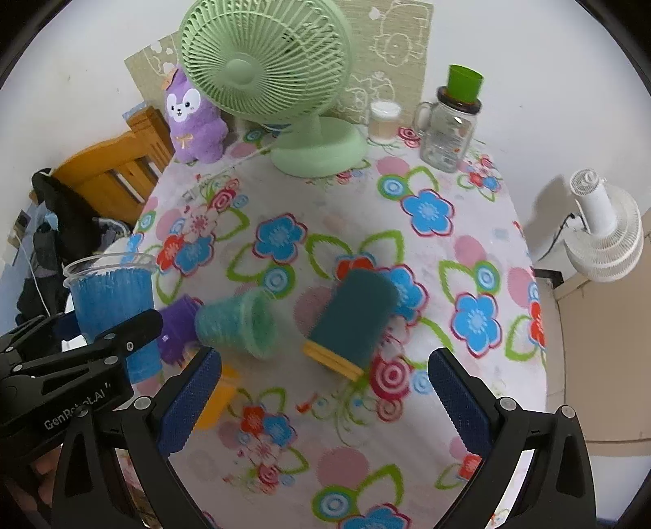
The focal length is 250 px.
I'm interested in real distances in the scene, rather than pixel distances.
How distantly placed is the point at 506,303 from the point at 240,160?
1.658 ft

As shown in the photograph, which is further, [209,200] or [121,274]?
[209,200]

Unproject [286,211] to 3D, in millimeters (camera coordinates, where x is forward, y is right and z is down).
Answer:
(362, -55, -99)

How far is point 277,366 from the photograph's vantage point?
274 millimetres

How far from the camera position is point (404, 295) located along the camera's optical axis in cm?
29.5

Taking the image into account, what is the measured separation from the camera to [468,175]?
0.370 meters

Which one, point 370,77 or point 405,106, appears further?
point 405,106

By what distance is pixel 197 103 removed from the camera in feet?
1.075

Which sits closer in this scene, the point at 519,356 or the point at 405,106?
the point at 519,356

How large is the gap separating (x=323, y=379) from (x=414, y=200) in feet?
0.931

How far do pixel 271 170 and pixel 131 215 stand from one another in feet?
2.282

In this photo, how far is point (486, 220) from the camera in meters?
0.329

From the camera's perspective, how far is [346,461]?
0.223 meters

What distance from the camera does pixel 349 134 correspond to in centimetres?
39.4

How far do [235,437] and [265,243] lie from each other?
259 millimetres

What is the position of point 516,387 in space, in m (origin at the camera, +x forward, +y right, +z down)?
(0.229, 0.249, 0.141)

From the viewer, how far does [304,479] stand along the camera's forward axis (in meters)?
0.216

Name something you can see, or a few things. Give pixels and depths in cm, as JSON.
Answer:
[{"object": "tablecloth", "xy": [467, 228], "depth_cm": 32.5}]
